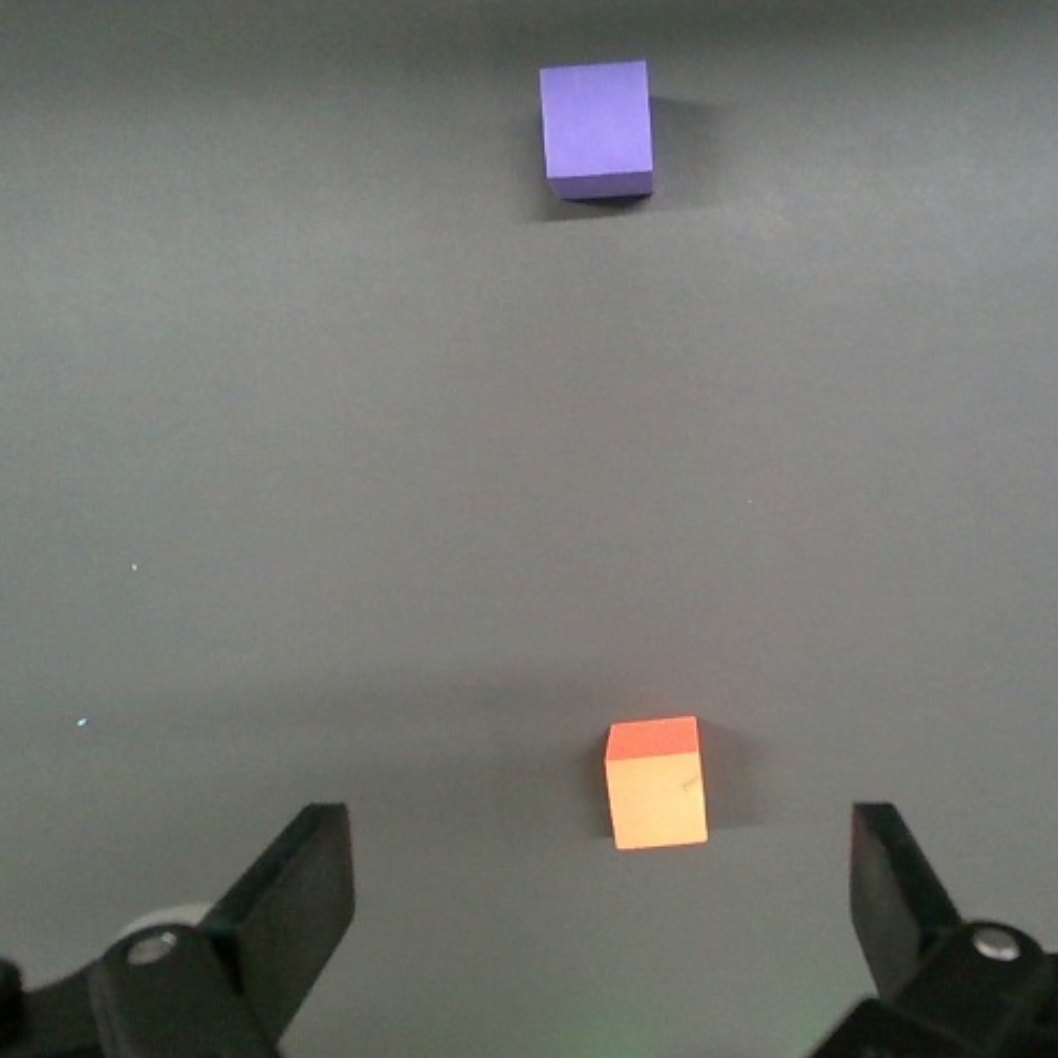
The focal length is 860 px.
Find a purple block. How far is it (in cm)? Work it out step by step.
Pixel: (598, 137)
Edge pixels: (545, 134), (649, 127)
Size in the image = √((649 − 545)² + (134 − 127)²) = 104 px
Actual size ≈ 5.9 cm
Distance from the camera = focal length × actual size ÷ size in the image = 860 × 5.9 ÷ 104 = 48.8 cm
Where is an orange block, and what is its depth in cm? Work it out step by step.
Pixel: (651, 754)
Edge pixels: (648, 722), (660, 845)
Size in the image = √((660 − 648)² + (845 − 722)²) = 124 px
Actual size ≈ 8.0 cm
Distance from the camera = focal length × actual size ÷ size in the image = 860 × 8.0 ÷ 124 = 55.5 cm
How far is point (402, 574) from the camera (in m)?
0.59
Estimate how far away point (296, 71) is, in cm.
53.3
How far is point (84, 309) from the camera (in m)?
0.56
